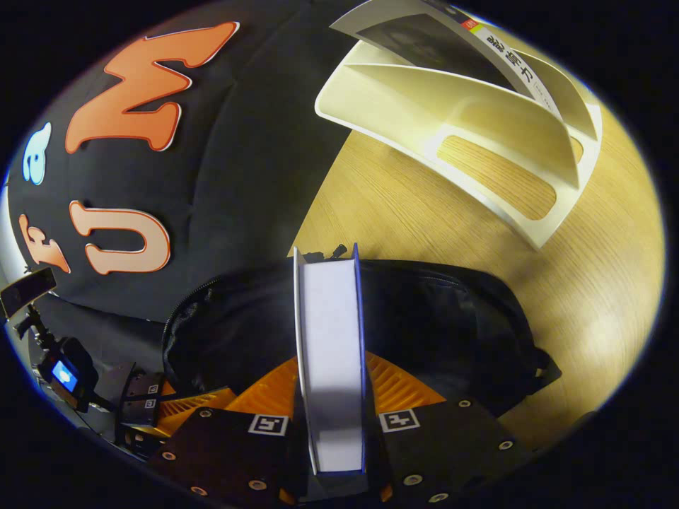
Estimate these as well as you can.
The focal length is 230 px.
how far away is the spot at pixel (x=406, y=233) from the spot at pixel (x=175, y=170)
(in cm) Tell me briefly. Answer: roughly 45.6cm
Find the distance between the spot at pixel (x=298, y=223) and the camera. (in cm) Answer in a sentence. Answer: That's 64.7cm.
Which of the spot at pixel (x=164, y=303) or the book seen at (x=329, y=353) is the shorter distance from the camera? Tell me briefly. Answer: Looks like the book seen at (x=329, y=353).
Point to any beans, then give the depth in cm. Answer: I don't see the beans anywhere in the frame.
